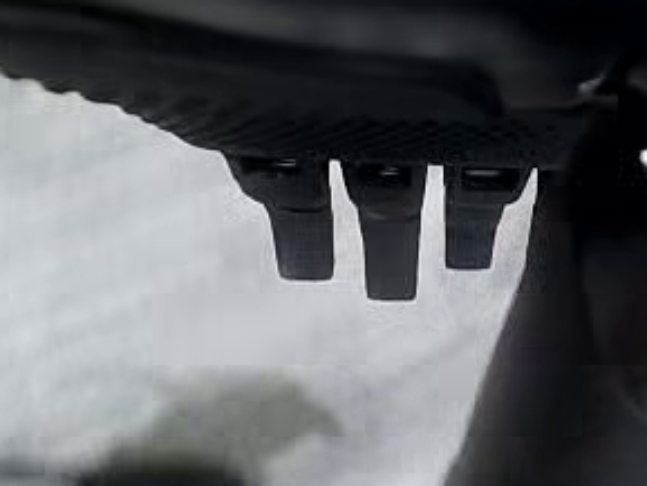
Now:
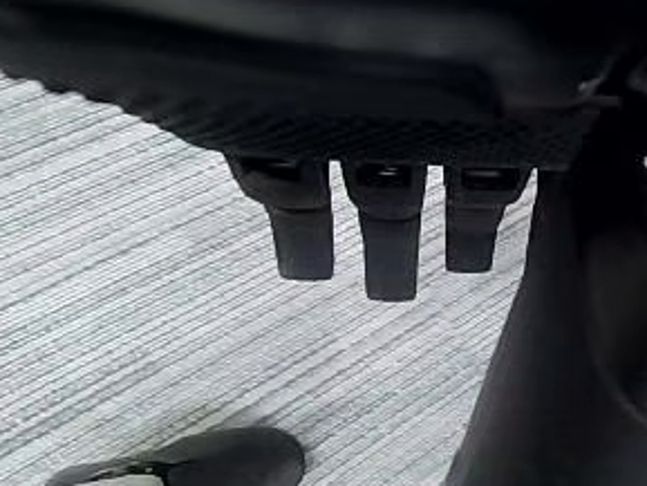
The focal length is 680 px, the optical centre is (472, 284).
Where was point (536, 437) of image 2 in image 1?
on the gripper
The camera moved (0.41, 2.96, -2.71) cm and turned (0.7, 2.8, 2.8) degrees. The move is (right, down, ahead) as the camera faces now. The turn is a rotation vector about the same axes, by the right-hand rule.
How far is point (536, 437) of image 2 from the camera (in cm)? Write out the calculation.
In image 1: it moves with the camera, so can't triangulate
Depth by eye ≈ 7.0 cm
